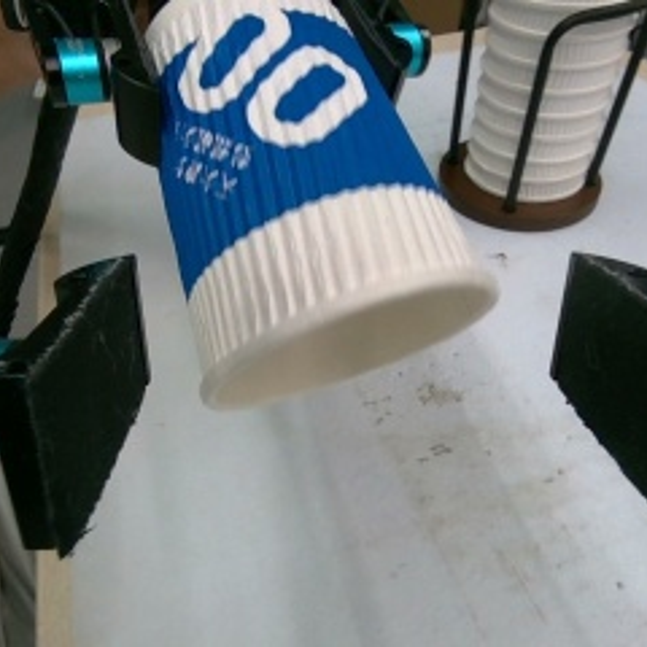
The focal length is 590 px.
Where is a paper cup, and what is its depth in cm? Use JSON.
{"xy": [335, 276], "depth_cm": 10.2}
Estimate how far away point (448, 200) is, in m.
0.397
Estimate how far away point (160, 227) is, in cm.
39.3
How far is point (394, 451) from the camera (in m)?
0.262
